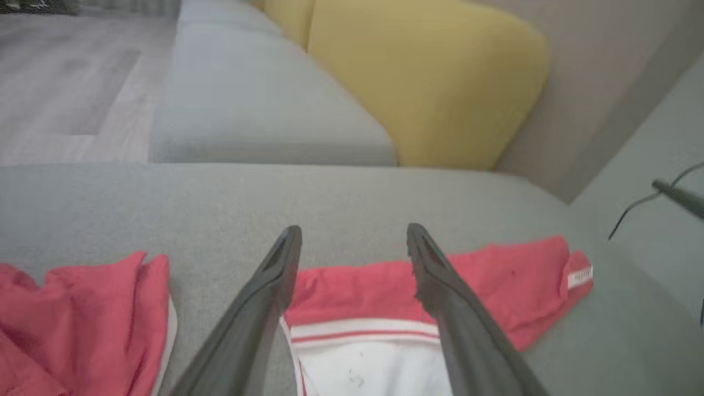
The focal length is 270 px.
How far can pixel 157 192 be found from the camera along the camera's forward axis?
0.311 m

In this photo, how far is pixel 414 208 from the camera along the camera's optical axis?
407 millimetres

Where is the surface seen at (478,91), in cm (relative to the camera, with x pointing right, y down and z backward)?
(28.9, -27.2, -60.6)

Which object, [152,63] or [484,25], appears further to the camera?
[152,63]

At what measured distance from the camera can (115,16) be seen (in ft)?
7.257

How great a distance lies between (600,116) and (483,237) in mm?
527

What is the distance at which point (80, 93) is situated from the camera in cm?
111.9

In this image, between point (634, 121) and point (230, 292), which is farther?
point (634, 121)

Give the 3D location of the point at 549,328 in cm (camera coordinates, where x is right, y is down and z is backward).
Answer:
(22.6, 13.6, -30.0)

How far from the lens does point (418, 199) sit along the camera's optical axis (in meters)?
0.431

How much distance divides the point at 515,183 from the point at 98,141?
1.331 meters

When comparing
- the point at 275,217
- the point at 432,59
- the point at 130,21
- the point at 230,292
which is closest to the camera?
the point at 230,292

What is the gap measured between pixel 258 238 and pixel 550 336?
1.121ft

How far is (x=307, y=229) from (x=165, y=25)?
3098 millimetres

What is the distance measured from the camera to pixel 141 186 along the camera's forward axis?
31.3 cm

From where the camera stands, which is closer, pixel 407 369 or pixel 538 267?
pixel 407 369

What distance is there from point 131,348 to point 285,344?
10.4 centimetres

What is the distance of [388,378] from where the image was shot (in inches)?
8.00

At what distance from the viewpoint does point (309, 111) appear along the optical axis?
0.649m

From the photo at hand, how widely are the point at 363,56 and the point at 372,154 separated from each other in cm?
46.8

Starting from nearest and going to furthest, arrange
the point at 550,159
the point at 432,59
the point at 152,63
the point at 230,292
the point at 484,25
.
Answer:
the point at 230,292 < the point at 484,25 < the point at 432,59 < the point at 550,159 < the point at 152,63

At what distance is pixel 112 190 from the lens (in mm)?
298

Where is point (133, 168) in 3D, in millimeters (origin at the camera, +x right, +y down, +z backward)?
(-284, -54, -342)
